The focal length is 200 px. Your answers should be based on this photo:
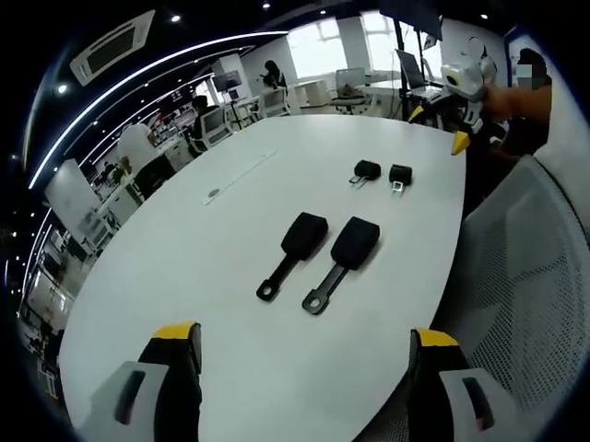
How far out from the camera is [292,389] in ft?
0.578

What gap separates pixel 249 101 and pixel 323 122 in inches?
130.31

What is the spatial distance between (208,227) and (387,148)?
52.8 cm

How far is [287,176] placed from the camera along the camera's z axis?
1.593ft

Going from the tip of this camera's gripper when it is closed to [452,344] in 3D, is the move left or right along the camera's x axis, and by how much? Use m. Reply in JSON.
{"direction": "right", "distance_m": 0.072}

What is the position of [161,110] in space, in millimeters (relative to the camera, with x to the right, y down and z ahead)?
(-3029, -2648, 2683)

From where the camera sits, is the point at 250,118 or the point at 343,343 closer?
the point at 343,343

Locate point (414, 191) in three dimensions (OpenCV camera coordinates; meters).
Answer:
(0.231, -0.088, 0.350)

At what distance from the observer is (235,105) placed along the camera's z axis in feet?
10.059

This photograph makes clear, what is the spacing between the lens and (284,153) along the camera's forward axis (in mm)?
592

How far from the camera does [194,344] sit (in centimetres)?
7.7

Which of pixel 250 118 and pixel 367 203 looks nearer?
pixel 367 203

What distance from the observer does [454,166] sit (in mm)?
382

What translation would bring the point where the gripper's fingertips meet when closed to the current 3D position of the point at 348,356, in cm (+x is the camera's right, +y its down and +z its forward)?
(4.9, 8.6, 7.7)

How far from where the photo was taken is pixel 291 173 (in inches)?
19.32

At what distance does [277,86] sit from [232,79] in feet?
4.343

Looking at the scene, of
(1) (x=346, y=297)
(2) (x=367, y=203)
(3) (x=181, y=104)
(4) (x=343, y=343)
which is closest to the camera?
(4) (x=343, y=343)

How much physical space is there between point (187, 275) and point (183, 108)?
4.363 m

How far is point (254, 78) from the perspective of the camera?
10.309 ft

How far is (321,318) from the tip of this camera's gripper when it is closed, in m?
0.131

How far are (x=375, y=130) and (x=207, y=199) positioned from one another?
61.4cm

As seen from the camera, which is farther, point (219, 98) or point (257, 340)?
point (219, 98)

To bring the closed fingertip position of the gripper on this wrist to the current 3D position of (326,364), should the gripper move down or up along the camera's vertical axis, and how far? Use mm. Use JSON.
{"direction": "down", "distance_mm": 95}

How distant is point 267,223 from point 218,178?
0.349m

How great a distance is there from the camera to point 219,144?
0.915 m

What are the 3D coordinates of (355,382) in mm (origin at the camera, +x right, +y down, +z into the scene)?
(59, 169, 169)

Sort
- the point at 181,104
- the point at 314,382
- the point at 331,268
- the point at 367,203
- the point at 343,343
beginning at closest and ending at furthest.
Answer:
the point at 314,382 → the point at 343,343 → the point at 331,268 → the point at 367,203 → the point at 181,104
